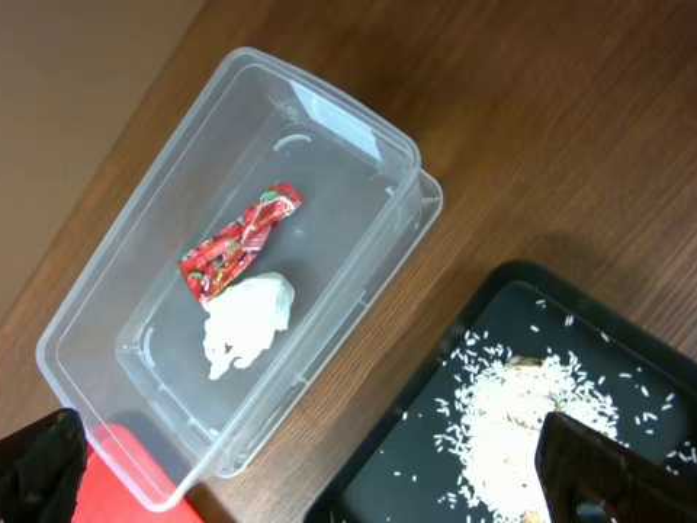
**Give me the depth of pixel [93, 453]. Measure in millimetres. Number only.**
457

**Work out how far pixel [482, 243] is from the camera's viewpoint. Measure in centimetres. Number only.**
38.6

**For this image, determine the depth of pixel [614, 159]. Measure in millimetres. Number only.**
368

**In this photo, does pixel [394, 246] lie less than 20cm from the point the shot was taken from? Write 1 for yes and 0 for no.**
0

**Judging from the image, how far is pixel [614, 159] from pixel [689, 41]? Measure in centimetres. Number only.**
10.1

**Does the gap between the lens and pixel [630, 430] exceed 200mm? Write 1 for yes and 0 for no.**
1

